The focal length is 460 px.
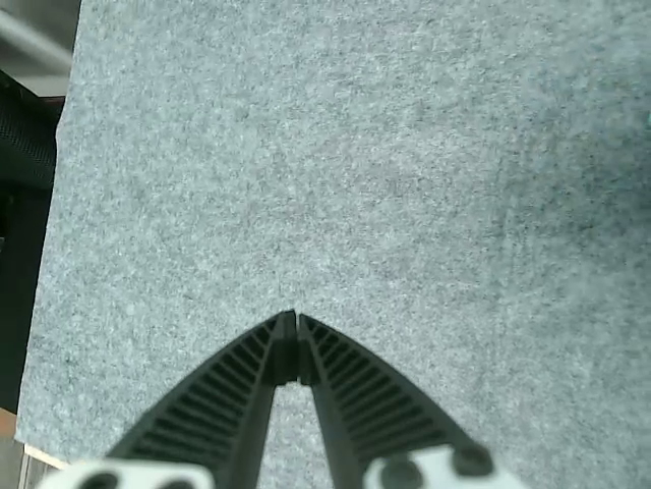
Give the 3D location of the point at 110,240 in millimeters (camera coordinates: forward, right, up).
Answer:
(340, -151, -1)

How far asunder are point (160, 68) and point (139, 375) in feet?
0.716

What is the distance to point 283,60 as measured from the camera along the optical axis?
0.970 feet

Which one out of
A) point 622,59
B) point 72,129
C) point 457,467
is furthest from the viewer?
point 72,129

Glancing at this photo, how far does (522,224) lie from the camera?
0.876 feet

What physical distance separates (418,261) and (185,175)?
168 mm

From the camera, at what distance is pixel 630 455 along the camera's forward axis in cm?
24.8

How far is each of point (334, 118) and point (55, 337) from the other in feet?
0.867

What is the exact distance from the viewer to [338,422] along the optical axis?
92 millimetres

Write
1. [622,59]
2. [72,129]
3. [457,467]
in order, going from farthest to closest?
[72,129] > [622,59] > [457,467]

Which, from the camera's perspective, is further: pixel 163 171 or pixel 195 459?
pixel 163 171

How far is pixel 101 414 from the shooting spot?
346mm

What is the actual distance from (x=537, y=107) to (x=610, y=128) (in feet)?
0.129

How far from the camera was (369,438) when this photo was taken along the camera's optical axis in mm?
85

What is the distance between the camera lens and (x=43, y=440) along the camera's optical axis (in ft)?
1.164

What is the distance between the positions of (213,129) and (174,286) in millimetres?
112

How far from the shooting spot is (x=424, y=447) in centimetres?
8.1

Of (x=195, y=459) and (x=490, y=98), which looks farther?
(x=490, y=98)

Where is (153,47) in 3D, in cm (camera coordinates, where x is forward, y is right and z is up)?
(32.7, -11.5, 13.5)

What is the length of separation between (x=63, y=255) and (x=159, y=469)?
0.323m

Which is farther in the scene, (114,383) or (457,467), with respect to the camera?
(114,383)

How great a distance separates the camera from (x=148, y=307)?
0.331m

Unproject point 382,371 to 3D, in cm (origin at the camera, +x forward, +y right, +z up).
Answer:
(10.4, 1.5, -2.9)
